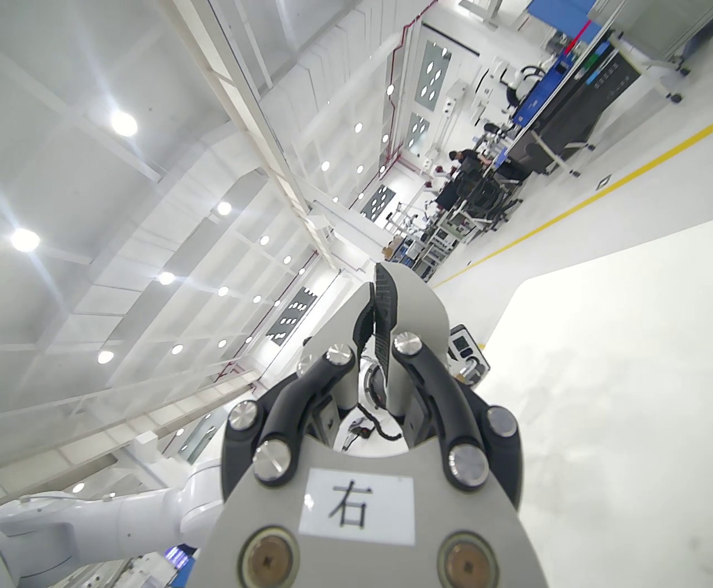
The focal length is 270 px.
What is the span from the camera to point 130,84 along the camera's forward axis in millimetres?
2112

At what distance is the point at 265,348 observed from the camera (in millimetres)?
6702

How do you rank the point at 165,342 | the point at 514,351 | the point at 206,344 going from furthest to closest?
the point at 206,344 > the point at 165,342 > the point at 514,351

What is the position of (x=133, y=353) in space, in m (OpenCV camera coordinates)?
(-3.395, 1.111, 3.840)

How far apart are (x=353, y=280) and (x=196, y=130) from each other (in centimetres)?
488.1

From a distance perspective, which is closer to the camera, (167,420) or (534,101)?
(534,101)

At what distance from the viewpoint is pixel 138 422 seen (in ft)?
13.752

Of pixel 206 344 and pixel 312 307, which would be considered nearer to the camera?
pixel 206 344

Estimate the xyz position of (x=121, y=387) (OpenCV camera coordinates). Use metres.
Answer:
(-3.689, 1.673, 3.905)

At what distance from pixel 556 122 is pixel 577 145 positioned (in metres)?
0.422

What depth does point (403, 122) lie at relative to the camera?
6.646 m

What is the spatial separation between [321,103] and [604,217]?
13.002ft

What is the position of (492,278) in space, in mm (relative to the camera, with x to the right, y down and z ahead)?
(1668, -29, 3235)

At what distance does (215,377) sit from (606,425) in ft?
24.355

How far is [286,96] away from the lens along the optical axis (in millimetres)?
3429

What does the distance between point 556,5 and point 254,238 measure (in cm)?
694.9

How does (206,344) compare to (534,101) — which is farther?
(206,344)

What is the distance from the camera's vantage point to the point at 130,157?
2.421 m

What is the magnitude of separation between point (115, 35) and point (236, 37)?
1159 mm

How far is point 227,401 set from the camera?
6080 mm

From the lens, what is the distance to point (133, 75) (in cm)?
209.2

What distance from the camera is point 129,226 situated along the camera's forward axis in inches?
108.35

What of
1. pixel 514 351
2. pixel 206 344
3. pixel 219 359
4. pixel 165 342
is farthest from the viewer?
pixel 219 359
